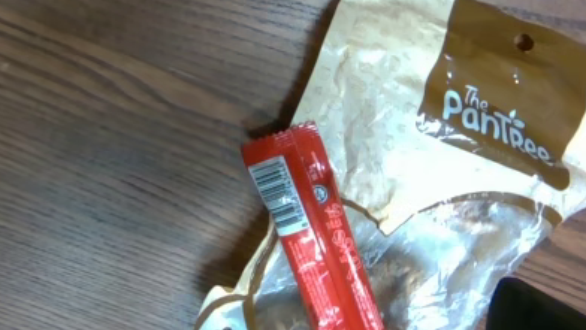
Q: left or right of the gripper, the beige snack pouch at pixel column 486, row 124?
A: Right.
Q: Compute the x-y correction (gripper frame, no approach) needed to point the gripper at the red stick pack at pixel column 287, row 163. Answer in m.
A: It's 0.028 metres right and 0.027 metres down.
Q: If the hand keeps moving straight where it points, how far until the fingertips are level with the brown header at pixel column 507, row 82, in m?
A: Something like 0.112 metres.
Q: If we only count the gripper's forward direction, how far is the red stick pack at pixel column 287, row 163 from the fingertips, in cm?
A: About 10.5 centimetres along the axis.
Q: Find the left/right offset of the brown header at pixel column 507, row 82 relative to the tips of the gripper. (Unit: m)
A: Maybe 0.115 metres right.
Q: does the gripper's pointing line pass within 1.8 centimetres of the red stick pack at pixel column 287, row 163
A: no
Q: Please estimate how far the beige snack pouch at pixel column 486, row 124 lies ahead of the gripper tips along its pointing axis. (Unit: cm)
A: Roughly 10.3 centimetres ahead of the tips.
